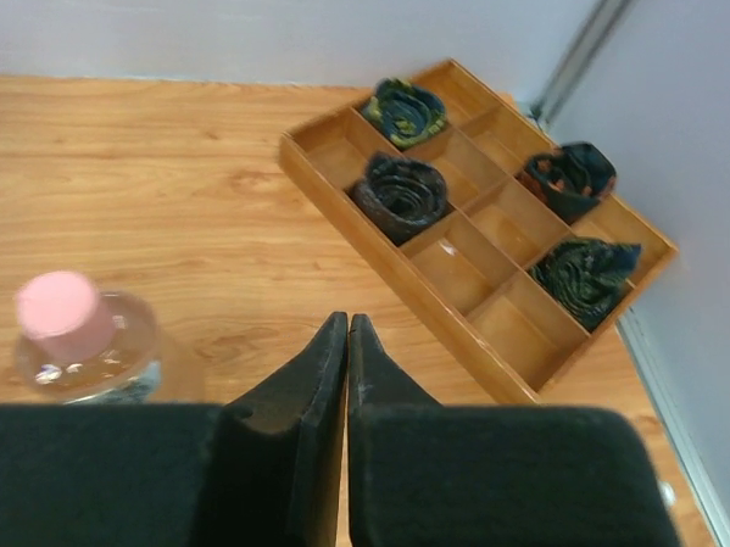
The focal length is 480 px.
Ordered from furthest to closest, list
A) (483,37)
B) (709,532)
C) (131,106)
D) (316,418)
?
(483,37) → (131,106) → (709,532) → (316,418)

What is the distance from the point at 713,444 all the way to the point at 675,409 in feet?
0.14

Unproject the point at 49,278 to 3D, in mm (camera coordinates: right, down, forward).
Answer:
(-133, 2, 200)

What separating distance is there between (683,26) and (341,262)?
0.42 meters

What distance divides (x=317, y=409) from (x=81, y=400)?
0.20 metres

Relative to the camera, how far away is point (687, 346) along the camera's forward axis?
0.48 m

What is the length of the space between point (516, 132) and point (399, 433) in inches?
23.19

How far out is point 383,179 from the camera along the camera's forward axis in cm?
46.2

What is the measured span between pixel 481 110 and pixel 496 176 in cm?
11.6

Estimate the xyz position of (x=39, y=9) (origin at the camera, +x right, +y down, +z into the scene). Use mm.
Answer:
(-319, -259, 458)

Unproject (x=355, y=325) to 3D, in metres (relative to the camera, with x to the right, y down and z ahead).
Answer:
(-0.003, 0.015, 0.133)

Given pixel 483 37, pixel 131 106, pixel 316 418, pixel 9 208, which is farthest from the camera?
pixel 483 37

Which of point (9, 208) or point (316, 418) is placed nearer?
point (316, 418)

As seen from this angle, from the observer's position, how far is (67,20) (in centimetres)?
47.1

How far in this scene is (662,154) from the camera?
1.634 feet

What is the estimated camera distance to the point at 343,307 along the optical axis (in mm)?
444

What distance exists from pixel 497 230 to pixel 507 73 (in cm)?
24.6

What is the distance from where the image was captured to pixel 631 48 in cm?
52.5

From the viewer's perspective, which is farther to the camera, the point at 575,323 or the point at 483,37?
the point at 483,37

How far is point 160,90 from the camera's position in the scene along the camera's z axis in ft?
1.76

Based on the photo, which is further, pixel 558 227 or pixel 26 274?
pixel 558 227

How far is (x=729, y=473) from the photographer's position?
0.45 metres

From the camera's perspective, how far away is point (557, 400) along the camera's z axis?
0.44 meters
